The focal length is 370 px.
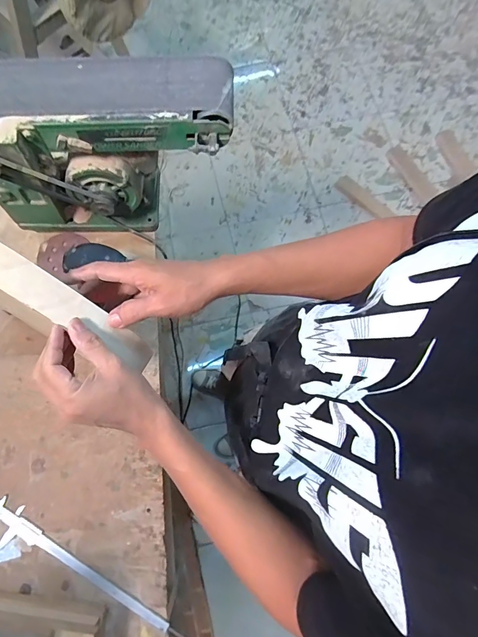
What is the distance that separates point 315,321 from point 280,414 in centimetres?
10.8

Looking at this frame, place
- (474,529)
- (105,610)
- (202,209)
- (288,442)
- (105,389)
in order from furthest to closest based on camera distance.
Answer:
(202,209)
(105,610)
(288,442)
(105,389)
(474,529)

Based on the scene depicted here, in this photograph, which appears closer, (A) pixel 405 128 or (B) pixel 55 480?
(B) pixel 55 480

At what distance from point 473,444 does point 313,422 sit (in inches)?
6.08

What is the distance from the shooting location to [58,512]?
62.1cm

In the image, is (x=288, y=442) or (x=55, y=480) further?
(x=55, y=480)

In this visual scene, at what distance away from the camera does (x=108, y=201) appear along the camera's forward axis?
674mm

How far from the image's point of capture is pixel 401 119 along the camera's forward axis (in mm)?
1955

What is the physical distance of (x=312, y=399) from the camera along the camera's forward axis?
1.122 ft

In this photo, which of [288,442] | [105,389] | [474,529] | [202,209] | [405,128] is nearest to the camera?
[474,529]

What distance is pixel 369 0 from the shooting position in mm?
2158

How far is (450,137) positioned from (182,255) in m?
1.381

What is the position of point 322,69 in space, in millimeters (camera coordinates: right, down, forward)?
(375, -1189, 1973)

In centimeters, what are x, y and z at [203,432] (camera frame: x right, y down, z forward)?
(-14.9, 44.2, 136.5)

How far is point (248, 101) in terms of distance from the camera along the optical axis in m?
1.839

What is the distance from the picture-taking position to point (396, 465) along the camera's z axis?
23.4 cm

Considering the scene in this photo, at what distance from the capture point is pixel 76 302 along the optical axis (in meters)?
0.364

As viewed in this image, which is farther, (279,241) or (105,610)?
(279,241)

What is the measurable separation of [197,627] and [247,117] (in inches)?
81.37

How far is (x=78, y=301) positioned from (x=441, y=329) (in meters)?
0.314

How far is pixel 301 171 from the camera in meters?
1.769

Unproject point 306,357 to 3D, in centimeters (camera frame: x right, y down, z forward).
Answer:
(6.7, 4.5, 40.3)

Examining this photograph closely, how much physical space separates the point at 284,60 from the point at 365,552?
7.178ft
